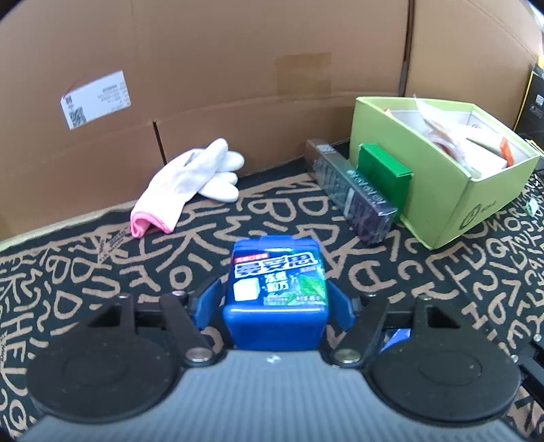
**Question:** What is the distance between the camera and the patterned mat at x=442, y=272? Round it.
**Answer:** Approximately 19 centimetres.

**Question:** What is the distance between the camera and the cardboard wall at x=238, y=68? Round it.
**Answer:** Approximately 23 centimetres.

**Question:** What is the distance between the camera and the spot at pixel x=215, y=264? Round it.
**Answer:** Approximately 21 centimetres.

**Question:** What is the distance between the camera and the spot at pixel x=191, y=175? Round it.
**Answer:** Approximately 27 centimetres.

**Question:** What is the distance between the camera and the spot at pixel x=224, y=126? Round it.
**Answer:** Approximately 27 centimetres.

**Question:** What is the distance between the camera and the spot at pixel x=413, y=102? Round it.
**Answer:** Approximately 28 centimetres.

